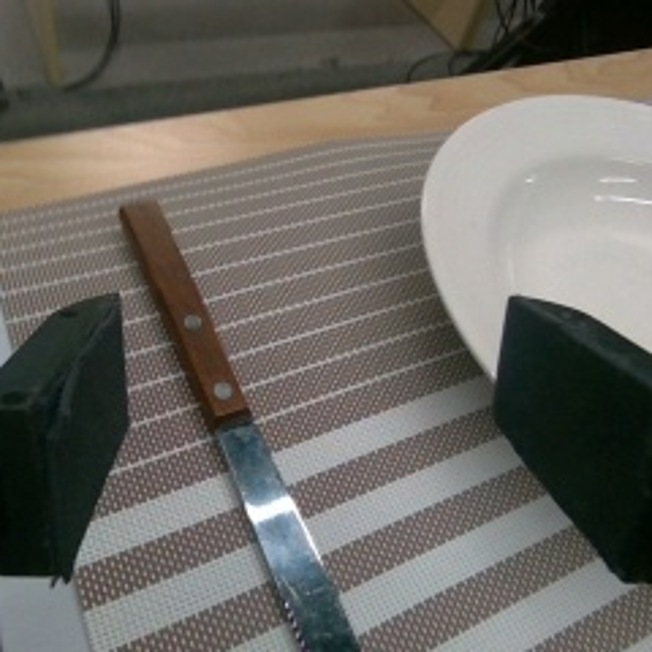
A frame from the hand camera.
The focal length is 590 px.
**In the image, to move the riveted wooden handle near (186, 319) to the knife near (305, 590), is the direction down or up?
(1) up
(2) down**
2

**Does the riveted wooden handle near (186, 319) appear to the left or to the right of the brown-and-white striped placemat near (465, 569) in the frame?
(1) left
(2) right**
1

**Is the white plate near (607, 210) closer to the camera or farther from it than the brown-and-white striped placemat near (465, 569)?
(1) closer
(2) farther**
2

**To be centred horizontally in the shot, must the white plate near (607, 210) move to the right or to the left?
(1) right
(2) left**
2

**From the camera's view, does the knife near (305, 590) sit to the right or to the left of the white plate near (607, 210)?
(1) left
(2) right**
1

**The knife near (305, 590) is staying where it is; to get the white plate near (607, 210) there, must it go farther from the camera or closer to it?
(1) farther
(2) closer**
2

**If you start at the riveted wooden handle near (186, 319) and move toward the brown-and-white striped placemat near (465, 569) in the picture, do you go down or up?
(1) up
(2) down**
2

**in the picture, is the knife near (305, 590) down or up relative to the white plate near (607, 210)?
(1) up
(2) down**
2

